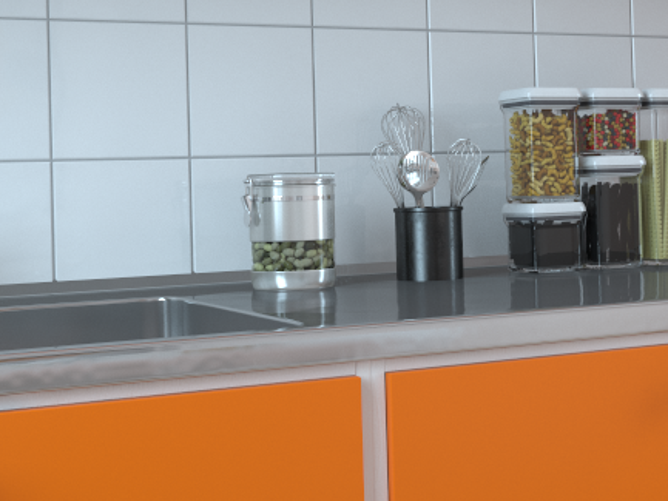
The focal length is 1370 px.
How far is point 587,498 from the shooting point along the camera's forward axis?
1389 millimetres

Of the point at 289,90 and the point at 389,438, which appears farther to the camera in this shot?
the point at 289,90

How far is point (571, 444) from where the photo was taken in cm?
138

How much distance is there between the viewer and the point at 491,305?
143 cm

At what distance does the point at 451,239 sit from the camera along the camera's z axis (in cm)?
184

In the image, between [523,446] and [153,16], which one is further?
[153,16]

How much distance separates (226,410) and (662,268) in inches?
34.1

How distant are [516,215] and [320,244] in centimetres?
32

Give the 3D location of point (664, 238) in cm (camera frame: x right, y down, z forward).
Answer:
(48, -2, 197)

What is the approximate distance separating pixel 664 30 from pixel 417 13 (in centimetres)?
46

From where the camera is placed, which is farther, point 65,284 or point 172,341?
point 65,284

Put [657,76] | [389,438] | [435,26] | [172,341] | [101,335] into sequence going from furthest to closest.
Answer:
[657,76]
[435,26]
[101,335]
[389,438]
[172,341]

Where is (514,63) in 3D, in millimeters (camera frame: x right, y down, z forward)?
(281, -291, 2107)

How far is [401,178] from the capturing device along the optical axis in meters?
1.81

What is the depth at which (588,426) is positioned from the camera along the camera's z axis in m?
1.39

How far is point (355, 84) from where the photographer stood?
201cm

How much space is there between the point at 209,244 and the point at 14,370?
77 centimetres

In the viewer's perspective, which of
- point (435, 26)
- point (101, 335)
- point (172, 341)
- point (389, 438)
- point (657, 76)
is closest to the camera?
point (172, 341)

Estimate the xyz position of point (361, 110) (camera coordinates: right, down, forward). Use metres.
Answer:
(0.04, -0.21, 2.01)

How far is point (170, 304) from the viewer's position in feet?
5.63

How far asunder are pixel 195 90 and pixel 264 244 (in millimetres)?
282

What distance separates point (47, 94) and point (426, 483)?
2.69 feet

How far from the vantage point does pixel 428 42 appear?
205 centimetres
